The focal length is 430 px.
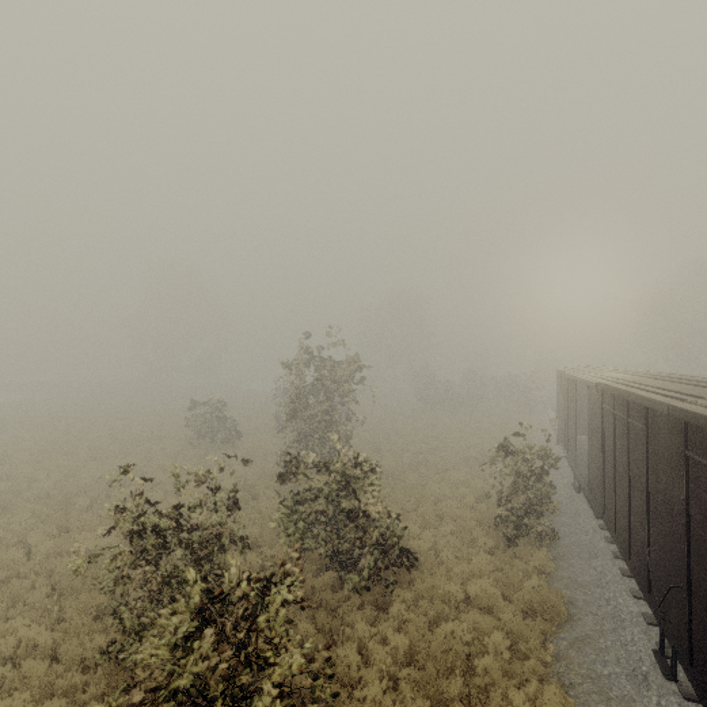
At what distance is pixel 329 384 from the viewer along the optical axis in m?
19.6

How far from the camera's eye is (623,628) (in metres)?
9.34

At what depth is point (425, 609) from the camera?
10.4m

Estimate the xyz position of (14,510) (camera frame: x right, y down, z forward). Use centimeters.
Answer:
(-1132, 522, 1484)

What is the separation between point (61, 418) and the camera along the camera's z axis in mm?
32508

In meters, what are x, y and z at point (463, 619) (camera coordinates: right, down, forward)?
(2.32, 5.62, 9.61)

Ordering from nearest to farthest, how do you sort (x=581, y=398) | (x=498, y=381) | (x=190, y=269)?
(x=581, y=398) < (x=498, y=381) < (x=190, y=269)

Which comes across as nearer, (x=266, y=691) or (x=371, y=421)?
(x=266, y=691)

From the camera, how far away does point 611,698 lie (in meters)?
7.61

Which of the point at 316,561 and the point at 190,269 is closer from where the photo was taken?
the point at 316,561

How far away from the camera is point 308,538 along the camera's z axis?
10.5 metres

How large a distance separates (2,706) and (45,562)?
5154 mm

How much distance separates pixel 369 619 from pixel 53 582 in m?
7.82

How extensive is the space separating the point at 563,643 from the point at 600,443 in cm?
505

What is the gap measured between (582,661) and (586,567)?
4.03 m

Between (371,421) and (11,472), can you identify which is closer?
(11,472)

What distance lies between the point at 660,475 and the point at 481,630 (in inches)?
194

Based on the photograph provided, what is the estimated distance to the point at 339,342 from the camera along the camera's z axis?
18.6 m

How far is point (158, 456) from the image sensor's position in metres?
22.7

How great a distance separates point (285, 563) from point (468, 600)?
6.59 m

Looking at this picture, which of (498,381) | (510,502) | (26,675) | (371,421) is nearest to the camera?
(26,675)
